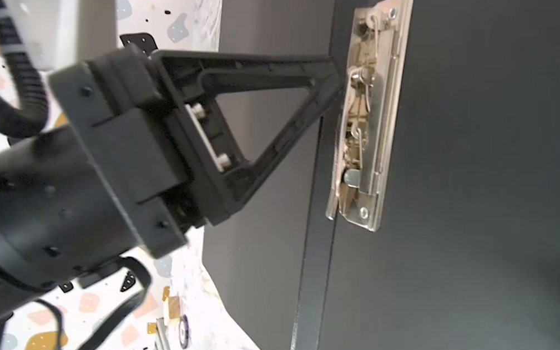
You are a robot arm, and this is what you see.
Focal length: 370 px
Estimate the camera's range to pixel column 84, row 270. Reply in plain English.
The camera is 173 mm from pixel column 84, row 270.
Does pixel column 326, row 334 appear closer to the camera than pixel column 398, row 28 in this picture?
no
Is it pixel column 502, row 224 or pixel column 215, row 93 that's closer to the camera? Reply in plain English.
Pixel column 502, row 224 is closer.
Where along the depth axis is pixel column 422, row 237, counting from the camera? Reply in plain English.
Pixel column 422, row 237 sits about 142 mm away.
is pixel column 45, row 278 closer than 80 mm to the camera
no
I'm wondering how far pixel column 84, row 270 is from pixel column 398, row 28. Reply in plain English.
166 mm or so.
